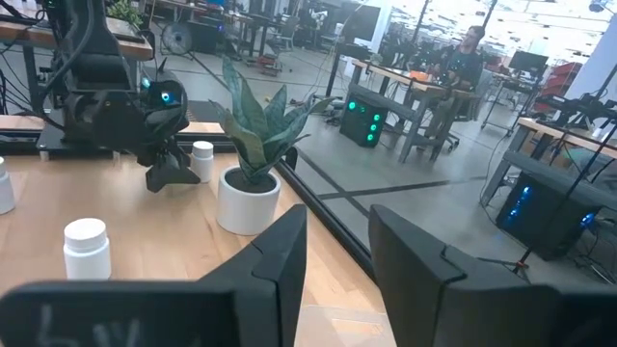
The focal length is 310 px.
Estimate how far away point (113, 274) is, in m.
0.363
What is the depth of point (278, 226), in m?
0.086
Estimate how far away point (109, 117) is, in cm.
40.3
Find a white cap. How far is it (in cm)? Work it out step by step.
Location: (84, 230)
Edges: (85, 218), (85, 251)
Size in pixels = 251 - 218 = 33 px
Actual size ~ 3.6 cm
Depth = focal length * actual size / size in pixels = 310 * 3.6 / 33 = 33.8 cm
